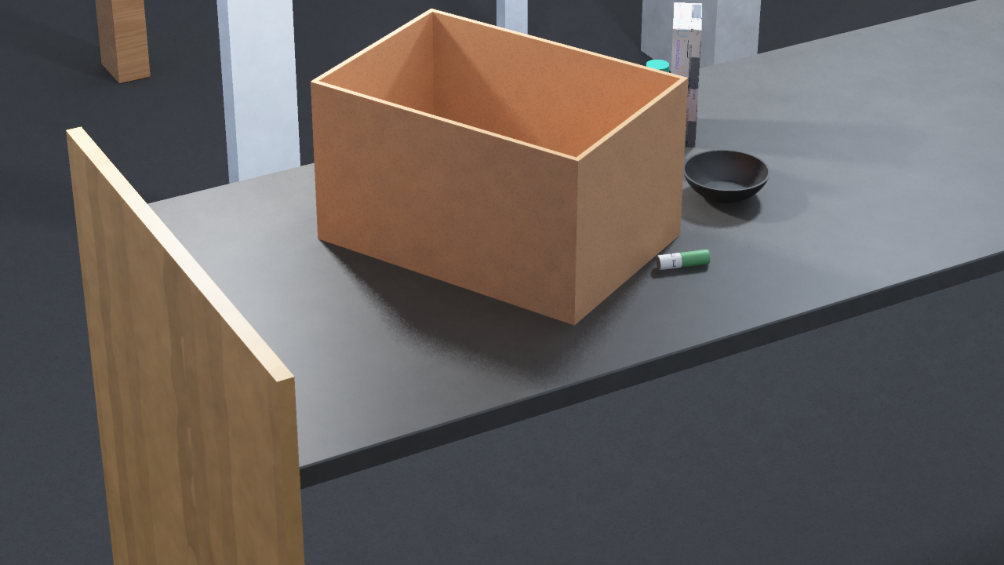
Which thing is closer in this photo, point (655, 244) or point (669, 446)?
point (655, 244)

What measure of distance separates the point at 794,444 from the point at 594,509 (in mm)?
413

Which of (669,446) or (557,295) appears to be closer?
(557,295)

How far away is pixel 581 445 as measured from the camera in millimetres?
3955

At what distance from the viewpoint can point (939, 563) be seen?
144.31 inches

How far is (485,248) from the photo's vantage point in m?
2.652

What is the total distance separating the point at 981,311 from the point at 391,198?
1.977 meters

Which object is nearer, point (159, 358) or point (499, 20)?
point (159, 358)

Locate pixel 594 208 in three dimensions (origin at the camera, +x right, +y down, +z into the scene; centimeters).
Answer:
(10.9, -8.7, 258.5)

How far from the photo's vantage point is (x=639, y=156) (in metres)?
2.648

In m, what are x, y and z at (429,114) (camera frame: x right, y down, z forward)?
(-0.086, -0.198, 2.614)

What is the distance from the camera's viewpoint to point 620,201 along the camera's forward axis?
263.7 centimetres

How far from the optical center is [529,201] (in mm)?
2581

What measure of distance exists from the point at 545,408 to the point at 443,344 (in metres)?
0.156

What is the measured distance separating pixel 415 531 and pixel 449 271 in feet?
3.692

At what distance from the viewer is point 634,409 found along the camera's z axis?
4.054 m

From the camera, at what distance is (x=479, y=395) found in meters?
2.498
